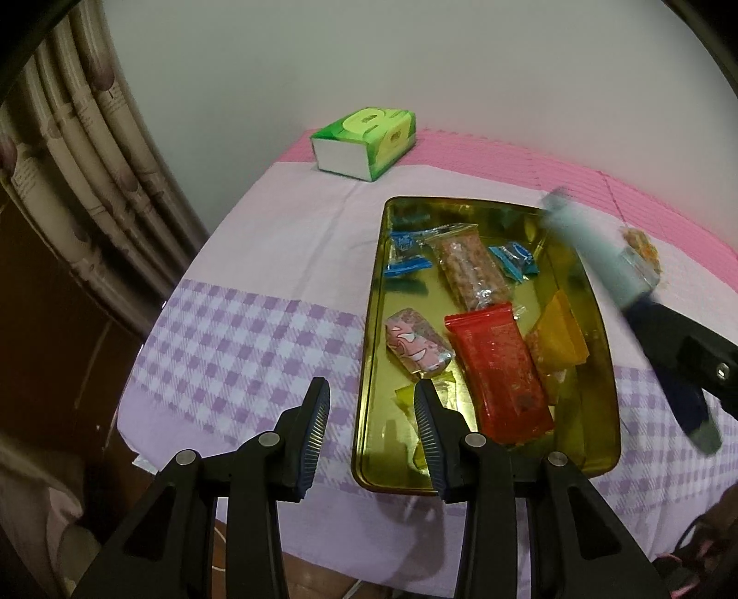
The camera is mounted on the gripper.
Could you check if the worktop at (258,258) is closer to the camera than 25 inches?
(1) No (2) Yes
2
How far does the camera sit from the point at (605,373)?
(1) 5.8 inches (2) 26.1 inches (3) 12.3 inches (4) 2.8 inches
1
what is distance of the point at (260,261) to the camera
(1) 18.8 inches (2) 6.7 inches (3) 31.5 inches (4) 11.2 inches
4
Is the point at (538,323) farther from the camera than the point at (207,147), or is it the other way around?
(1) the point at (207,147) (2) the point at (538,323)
1
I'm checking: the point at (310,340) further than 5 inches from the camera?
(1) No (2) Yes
2
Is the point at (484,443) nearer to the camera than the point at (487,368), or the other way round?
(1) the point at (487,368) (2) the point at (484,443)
2
